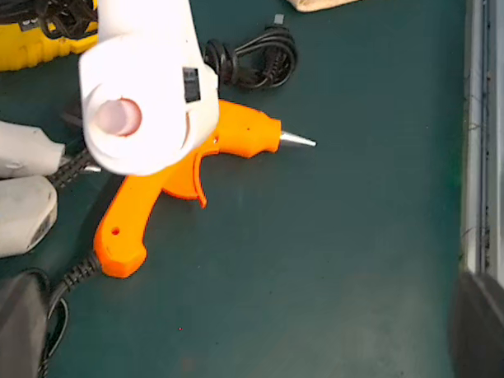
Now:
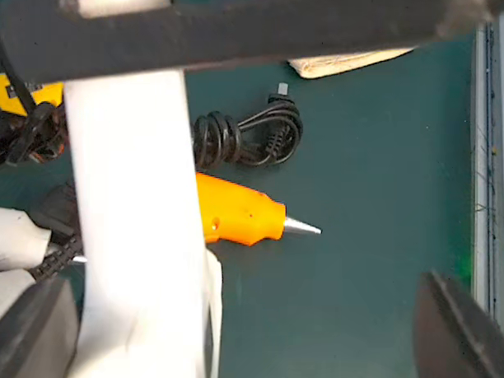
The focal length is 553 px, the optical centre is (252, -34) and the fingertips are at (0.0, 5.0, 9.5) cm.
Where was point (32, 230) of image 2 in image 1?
[47, 143]
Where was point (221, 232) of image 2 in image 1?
[221, 145]
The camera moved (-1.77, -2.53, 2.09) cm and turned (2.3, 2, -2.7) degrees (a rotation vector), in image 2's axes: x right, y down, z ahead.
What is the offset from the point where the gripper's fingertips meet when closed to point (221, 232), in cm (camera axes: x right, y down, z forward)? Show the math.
Same point in image 1: (221, 145)
Lens distortion: small, but non-square pixels can throw off triangulation
Estimated depth: about 31.2 cm
Right of the camera: about -1.7 cm
Down from the camera: about 13.9 cm
Offset = (right, down, depth) - fingertips = (-1.7, 13.9, 31.2) - (0.0, 5.0, 9.5) = (-1.7, 8.9, 21.7) cm
Between the fingers? no
